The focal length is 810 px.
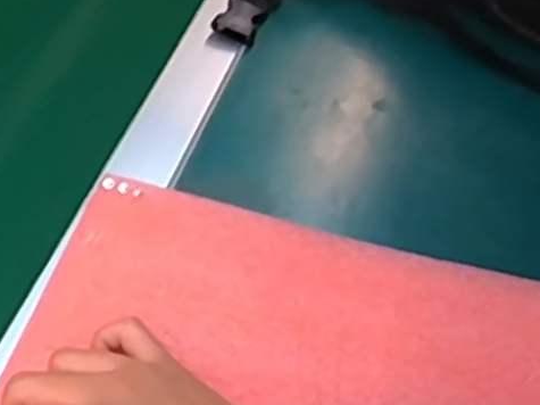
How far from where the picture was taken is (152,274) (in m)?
0.41

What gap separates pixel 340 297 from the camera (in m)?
0.42

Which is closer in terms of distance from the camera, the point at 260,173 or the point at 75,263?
the point at 75,263

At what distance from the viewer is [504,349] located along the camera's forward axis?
0.41 m

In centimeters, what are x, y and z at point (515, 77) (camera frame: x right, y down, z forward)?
(16.8, -8.5, 54.8)

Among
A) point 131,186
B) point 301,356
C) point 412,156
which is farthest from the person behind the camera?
point 412,156

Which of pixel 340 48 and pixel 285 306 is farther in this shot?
pixel 340 48

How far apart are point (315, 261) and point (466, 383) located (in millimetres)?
98

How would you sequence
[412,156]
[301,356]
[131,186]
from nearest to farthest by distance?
[301,356] → [131,186] → [412,156]

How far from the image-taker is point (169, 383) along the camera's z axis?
0.35 meters

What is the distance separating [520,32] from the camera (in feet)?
1.86

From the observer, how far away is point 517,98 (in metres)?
0.54

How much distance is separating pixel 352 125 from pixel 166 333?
193 mm

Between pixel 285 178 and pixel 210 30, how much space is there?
134 mm

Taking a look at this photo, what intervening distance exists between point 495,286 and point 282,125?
165 mm

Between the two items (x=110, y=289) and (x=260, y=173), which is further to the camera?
(x=260, y=173)

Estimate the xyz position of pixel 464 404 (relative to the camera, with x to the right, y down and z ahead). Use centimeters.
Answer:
(9.3, 9.6, 38.9)

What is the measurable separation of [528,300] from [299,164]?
15.4cm

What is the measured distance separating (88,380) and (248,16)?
29.9 centimetres

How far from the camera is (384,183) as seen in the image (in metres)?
0.49

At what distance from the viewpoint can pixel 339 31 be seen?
57.6 centimetres

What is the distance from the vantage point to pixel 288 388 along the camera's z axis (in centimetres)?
38.5

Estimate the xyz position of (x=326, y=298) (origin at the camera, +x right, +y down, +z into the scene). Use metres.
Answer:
(0.029, 0.049, 0.417)
